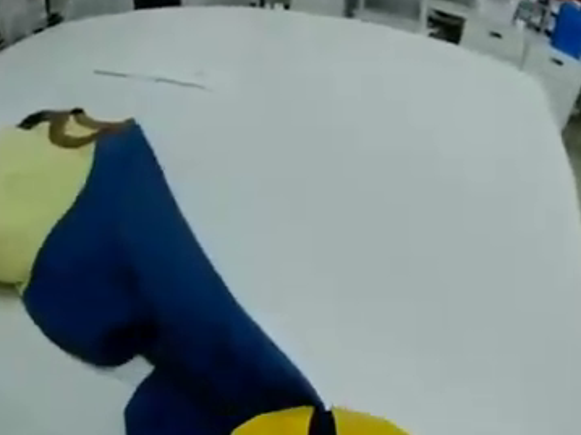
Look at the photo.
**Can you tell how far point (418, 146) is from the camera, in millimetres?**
309 millimetres

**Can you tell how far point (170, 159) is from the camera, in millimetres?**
284 millimetres

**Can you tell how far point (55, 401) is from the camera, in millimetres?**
129 millimetres

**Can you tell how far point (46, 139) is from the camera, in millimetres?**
303 millimetres

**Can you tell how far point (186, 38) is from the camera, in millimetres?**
624 millimetres

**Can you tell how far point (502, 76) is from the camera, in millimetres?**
558 millimetres

